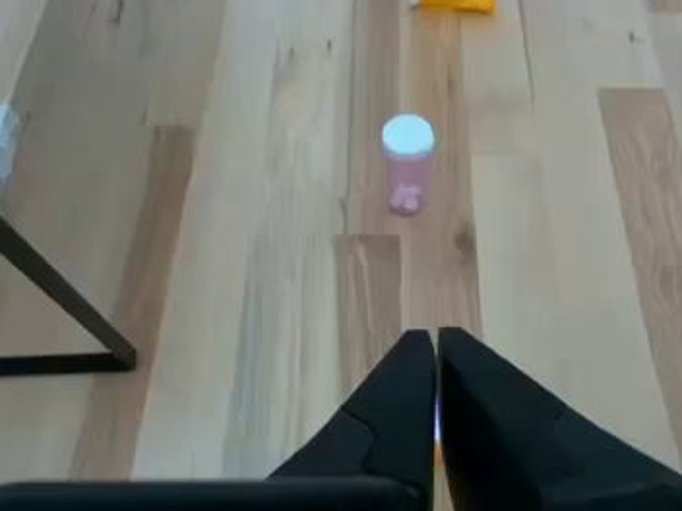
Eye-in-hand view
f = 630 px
Q: How far does point 553,415 lie from the point of view of this shot in inches? Round it. Return JSON.
A: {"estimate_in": 3}
Q: How far does point 481,66 lie from the point of view of this shot in inches? Round it. Return JSON.
A: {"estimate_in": 17}
Q: How far does point 367,256 lie from the point of view of this shot in inches? Round it. Return JSON.
A: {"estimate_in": 14}
Q: How far does point 576,337 lie from the point of view of this shot in inches? Round it. Return JSON.
A: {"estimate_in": 13}
